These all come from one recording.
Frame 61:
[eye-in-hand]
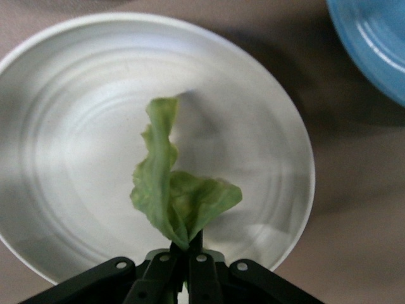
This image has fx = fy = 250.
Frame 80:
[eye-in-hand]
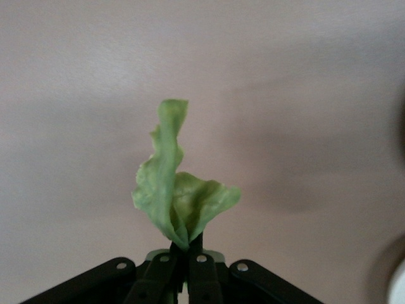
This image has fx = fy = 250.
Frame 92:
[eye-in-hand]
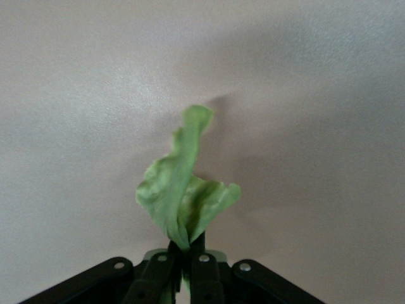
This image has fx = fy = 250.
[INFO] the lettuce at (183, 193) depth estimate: 13.3cm.
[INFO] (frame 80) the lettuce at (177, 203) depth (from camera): 13.0cm.
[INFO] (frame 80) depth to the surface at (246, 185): 27.8cm.
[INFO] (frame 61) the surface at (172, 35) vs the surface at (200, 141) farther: The surface at (200, 141).
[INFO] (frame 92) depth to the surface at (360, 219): 19.3cm.
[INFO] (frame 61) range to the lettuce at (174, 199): 13.8cm.
